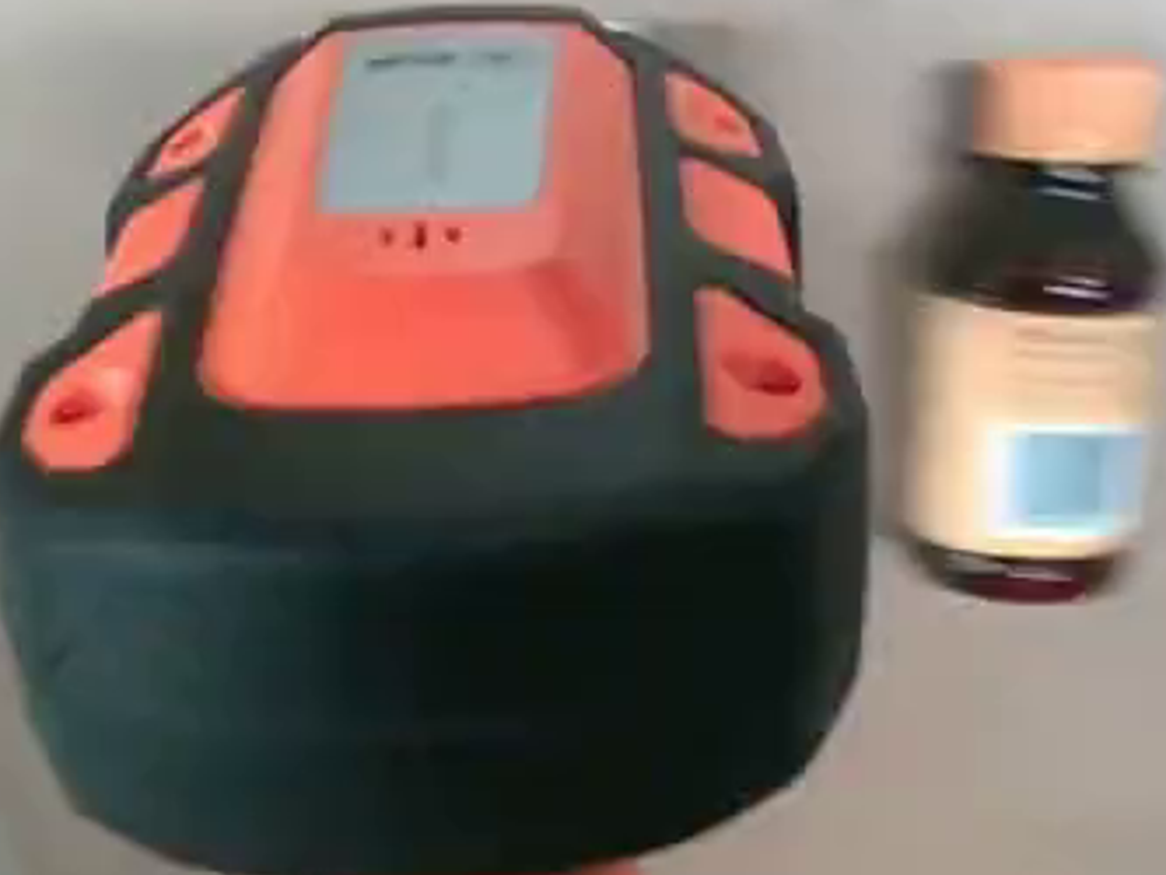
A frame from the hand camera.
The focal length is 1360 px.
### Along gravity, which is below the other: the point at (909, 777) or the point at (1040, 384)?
the point at (909, 777)

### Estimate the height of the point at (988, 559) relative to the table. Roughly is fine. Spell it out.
four centimetres

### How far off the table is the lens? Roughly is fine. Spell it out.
twenty-eight centimetres

